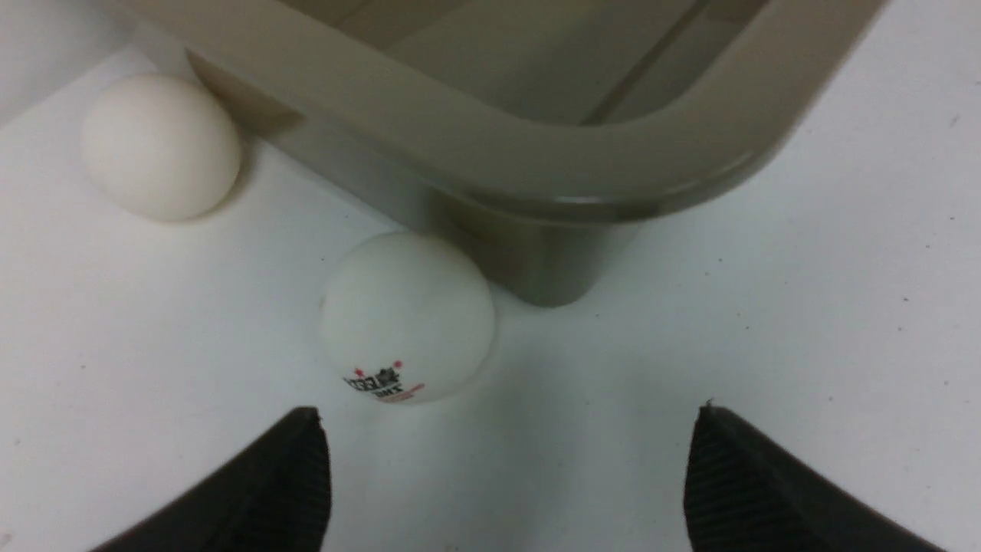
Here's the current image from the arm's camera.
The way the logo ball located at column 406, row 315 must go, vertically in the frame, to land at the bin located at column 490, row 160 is up.
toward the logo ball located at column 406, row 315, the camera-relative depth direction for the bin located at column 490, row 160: farther
